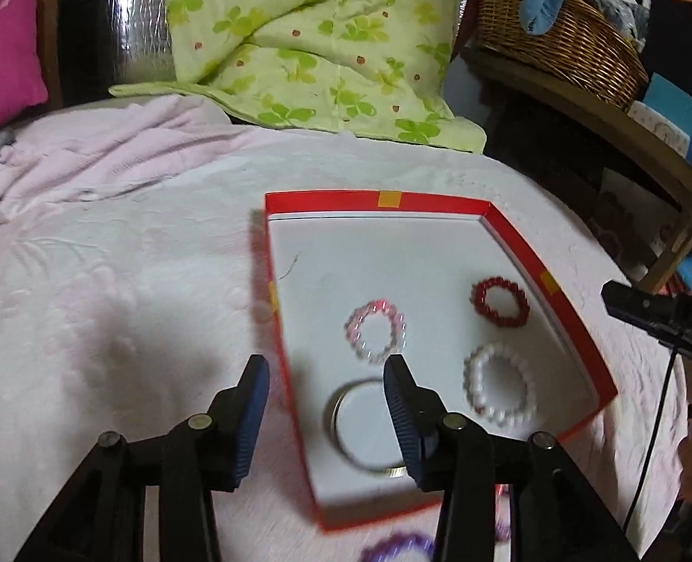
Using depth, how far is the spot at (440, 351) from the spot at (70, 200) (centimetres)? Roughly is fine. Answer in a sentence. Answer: distance from the spot at (440, 351) to the spot at (70, 200) is roughly 48cm
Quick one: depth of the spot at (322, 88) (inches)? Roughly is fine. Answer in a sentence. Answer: The spot at (322, 88) has a depth from the camera of 23in.
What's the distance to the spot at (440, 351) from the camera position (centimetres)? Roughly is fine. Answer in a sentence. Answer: The spot at (440, 351) has a depth from the camera of 22cm.
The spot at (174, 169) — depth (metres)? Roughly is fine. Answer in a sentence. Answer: The distance from the camera to the spot at (174, 169) is 0.36m.
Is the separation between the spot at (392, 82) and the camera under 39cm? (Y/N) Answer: N
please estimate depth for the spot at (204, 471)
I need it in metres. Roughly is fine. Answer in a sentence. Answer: The spot at (204, 471) sits 0.06m from the camera.
